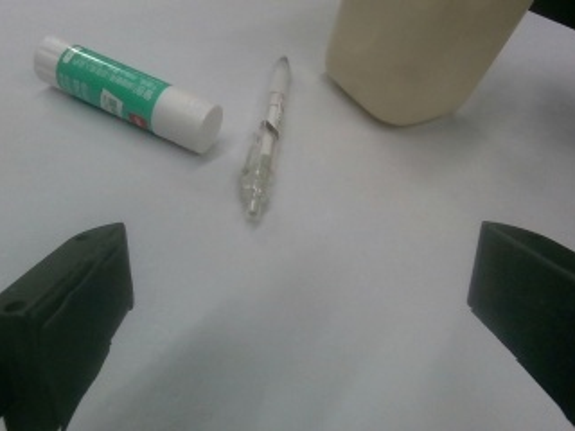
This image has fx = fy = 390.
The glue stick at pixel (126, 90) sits 0.18 m from the camera.
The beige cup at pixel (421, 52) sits 0.21 m from the camera.
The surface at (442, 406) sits 0.14 m from the camera.
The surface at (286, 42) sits 0.30 m from the camera.
